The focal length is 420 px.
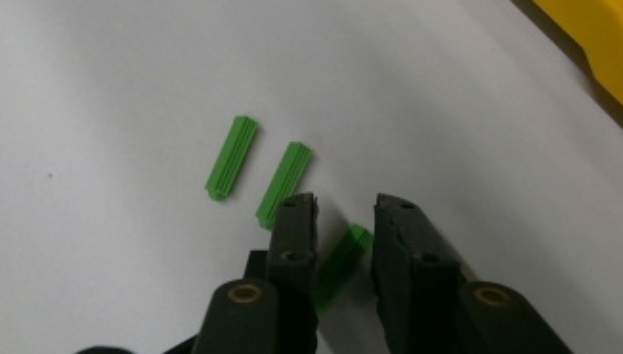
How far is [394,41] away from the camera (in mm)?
136

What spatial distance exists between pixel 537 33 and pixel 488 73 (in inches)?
0.92

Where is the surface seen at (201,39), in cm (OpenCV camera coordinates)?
(-3.6, -4.5, 13.7)

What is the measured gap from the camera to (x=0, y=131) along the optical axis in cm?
12.6

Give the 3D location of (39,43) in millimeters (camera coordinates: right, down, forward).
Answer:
(-91, -45, 138)

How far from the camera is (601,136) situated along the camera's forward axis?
0.403 feet

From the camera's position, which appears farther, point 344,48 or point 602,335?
point 344,48

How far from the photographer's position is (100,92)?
0.130m

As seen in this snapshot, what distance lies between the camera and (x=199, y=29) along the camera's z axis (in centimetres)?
13.8

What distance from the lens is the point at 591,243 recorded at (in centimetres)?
11.1

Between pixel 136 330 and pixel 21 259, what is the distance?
39 mm

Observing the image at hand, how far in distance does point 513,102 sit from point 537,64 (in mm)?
17

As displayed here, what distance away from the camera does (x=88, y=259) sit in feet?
0.363

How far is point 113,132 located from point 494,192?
11.2 centimetres

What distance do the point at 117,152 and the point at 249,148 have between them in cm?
3.9

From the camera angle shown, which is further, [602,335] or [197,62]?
[197,62]

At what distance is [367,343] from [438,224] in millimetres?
37

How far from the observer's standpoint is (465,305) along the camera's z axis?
0.063m

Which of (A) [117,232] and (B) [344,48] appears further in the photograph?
(B) [344,48]

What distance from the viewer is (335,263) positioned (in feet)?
0.359

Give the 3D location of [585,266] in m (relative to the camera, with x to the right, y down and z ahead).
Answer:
(0.072, 0.024, 0.109)
